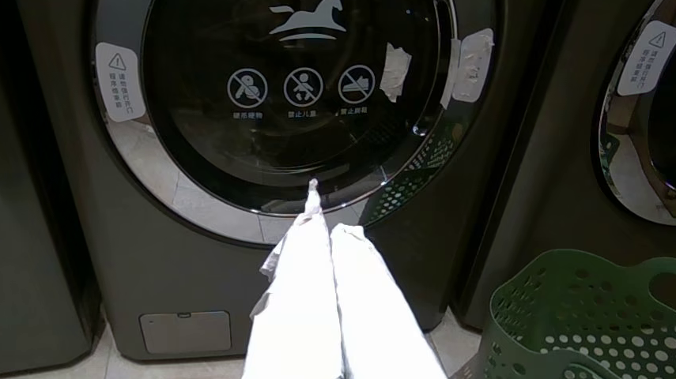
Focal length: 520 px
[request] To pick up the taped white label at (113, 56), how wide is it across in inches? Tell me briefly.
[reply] Maybe 2 inches.
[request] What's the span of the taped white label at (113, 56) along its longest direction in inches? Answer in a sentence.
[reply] It's 4 inches long.
